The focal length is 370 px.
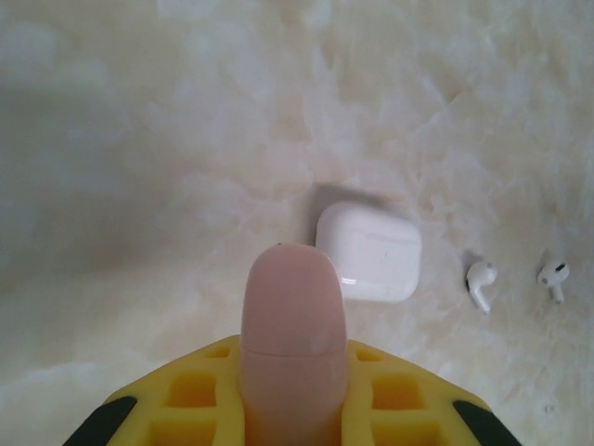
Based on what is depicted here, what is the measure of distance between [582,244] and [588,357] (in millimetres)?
94

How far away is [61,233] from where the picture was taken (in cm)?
12.4

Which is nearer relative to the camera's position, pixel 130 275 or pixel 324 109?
pixel 130 275

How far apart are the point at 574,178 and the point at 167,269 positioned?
0.352 meters

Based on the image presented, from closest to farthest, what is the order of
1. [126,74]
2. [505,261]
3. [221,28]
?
[126,74] → [221,28] → [505,261]

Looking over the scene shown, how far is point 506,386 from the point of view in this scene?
24.1 centimetres

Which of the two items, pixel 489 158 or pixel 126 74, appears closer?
pixel 126 74

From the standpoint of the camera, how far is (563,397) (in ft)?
0.905

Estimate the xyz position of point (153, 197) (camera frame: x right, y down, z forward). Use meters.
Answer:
(-0.053, -0.011, 0.140)

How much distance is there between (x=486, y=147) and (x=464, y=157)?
1.13 inches

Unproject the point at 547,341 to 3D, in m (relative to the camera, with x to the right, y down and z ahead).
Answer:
(0.193, 0.087, 0.272)

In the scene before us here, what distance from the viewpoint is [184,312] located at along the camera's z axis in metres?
0.142

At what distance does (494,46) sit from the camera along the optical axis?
0.896ft

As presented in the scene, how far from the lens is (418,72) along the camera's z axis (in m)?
0.226

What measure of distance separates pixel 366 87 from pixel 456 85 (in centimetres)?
8.3

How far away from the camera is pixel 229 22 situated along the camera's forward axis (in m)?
0.163

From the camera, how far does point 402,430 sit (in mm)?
57

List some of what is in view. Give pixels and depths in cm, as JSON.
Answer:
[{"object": "earbuds", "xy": [481, 283], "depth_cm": 22.4}]
